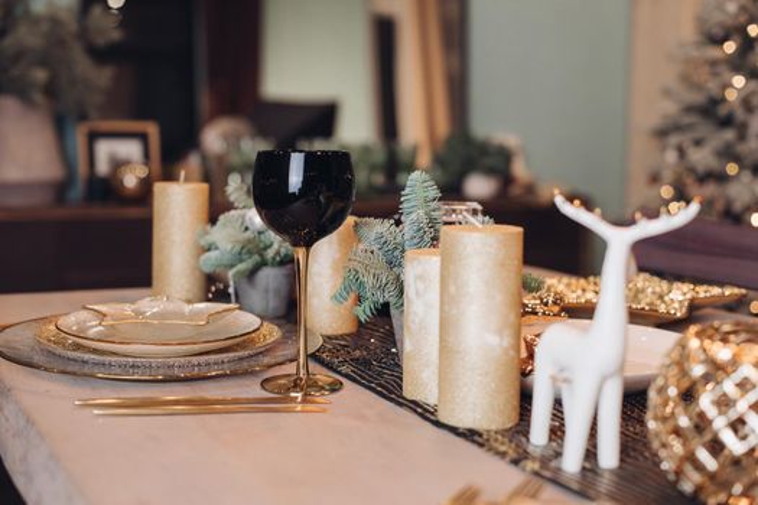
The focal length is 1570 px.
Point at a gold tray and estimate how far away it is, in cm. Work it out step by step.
Location: (640, 297)
Edge pixels: (533, 295), (742, 297)
Span in pixels = √((742 - 533)² + (297 - 295)²) = 209 px
Physical span ≈ 24.1 cm
Depth = focal length · physical span / span in pixels = 1570 · 24.1 / 209 = 181.0 cm
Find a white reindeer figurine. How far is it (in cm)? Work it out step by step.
Location: (594, 345)
Edge pixels: (562, 466), (637, 215)
Span in pixels = √((637 - 562)² + (466 - 215)²) = 262 px
Physical span ≈ 20.7 cm
Depth = focal length · physical span / span in pixels = 1570 · 20.7 / 262 = 124.0 cm
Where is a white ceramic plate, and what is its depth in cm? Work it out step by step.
Location: (155, 336)
Edge pixels: (59, 331), (260, 326)
Span in pixels = √((260 - 59)² + (331 - 326)²) = 201 px
Physical span ≈ 20.2 cm
Depth = focal length · physical span / span in pixels = 1570 · 20.2 / 201 = 157.8 cm
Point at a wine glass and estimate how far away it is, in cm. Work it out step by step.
Location: (302, 222)
Edge pixels: (302, 150), (302, 393)
Span in pixels = 393 - 150 = 243 px
Physical span ≈ 22.2 cm
Depth = focal length · physical span / span in pixels = 1570 · 22.2 / 243 = 143.4 cm
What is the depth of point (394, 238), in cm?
149.9
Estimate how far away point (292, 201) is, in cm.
142.5
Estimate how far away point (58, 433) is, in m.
1.325
